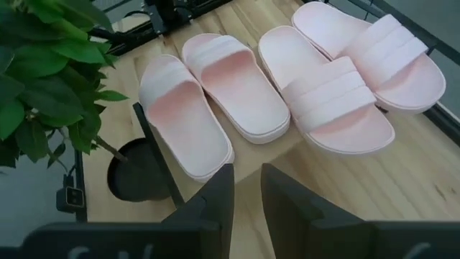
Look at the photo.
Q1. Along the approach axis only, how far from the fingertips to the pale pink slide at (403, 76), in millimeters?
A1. 224 millimeters ahead.

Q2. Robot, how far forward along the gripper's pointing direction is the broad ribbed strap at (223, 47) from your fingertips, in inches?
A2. Around 11 inches to go.

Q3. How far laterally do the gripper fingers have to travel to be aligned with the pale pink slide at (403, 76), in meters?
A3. 0.23 meters to the right or so.

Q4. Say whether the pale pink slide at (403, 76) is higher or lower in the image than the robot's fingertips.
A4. The pale pink slide at (403, 76) is higher in the image.

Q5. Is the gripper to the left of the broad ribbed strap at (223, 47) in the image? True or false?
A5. False.

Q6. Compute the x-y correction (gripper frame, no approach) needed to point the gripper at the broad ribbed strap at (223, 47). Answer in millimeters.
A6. Go 19 millimeters to the left and 50 millimeters up.

